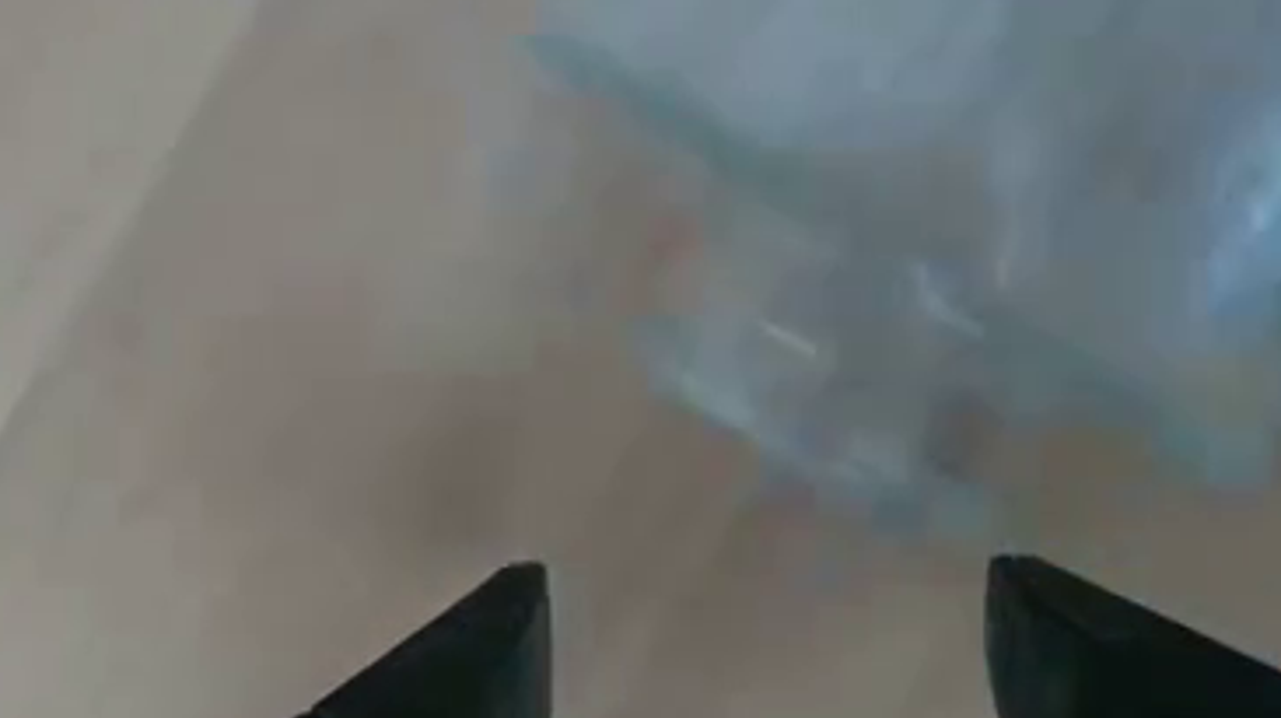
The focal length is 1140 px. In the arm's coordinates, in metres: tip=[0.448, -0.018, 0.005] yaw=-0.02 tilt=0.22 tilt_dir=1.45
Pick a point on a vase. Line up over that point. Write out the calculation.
Vase: at (1034, 106)
Spot straight below the gripper: (754, 573)
Error right in the picture ≈ 0.026 m
Error up in the picture ≈ 0.047 m
Picture right, in the arm's axes = (cos(yaw), sin(yaw)) = (cos(-0.02), sin(-0.02)) = (1.000, -0.020)
Picture up, in the arm's axes = (-sin(yaw), cos(yaw)) = (0.020, 1.000)
Move = error right × picture right + error up × picture up = 0.026 × (1.000, -0.020) + 0.047 × (0.020, 1.000) = (0.027, 0.046) m
Goal = tip + move = (0.448, -0.018) + (0.027, 0.046) = (0.475, 0.028) m
Distance to move = √(0.027² + 0.046²) = 0.053 m
Lined up before moving (within 0.02 m)? 0.053 ≥ 0.02, so no
